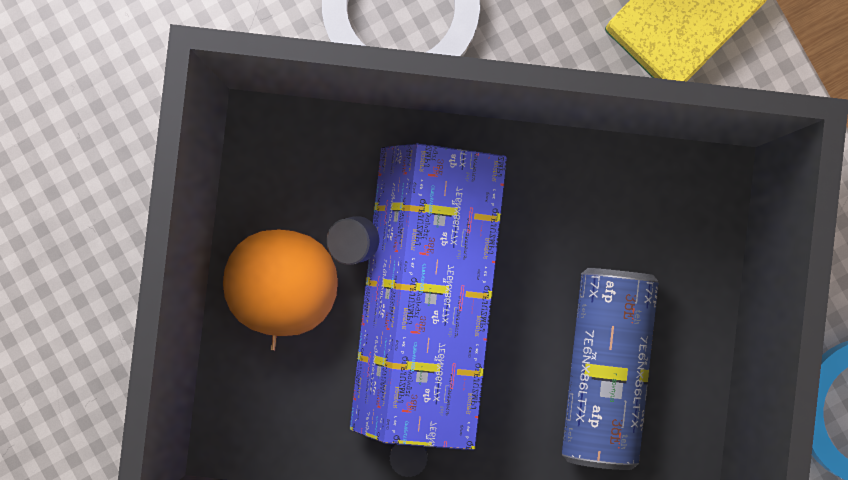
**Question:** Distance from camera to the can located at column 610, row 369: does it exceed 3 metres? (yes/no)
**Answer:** no

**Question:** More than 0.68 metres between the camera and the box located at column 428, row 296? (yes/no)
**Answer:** yes

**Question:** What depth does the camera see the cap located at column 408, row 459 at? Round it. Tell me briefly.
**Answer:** 1.2 metres from the camera.

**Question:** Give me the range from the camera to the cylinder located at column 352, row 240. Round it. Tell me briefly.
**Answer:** Depth: 1.2 metres.

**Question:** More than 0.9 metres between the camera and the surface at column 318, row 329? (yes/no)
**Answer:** yes

